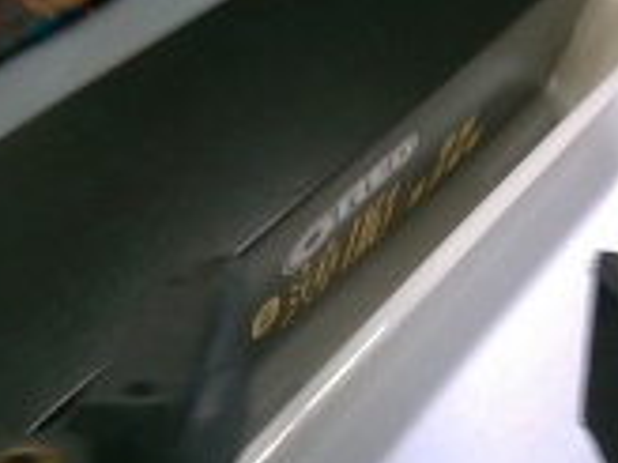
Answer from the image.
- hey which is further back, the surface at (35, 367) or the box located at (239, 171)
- The box located at (239, 171)
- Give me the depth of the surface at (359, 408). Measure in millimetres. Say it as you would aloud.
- One hundred eighty millimetres
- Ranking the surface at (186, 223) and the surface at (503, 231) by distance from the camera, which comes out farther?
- The surface at (503, 231)
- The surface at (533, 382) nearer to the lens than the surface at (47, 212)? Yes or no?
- No
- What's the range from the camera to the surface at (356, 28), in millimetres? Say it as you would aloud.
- One hundred seventy-three millimetres
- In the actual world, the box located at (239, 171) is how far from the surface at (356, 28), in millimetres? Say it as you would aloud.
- Forty-seven millimetres
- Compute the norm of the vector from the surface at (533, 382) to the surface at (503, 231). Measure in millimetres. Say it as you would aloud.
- Forty-four millimetres
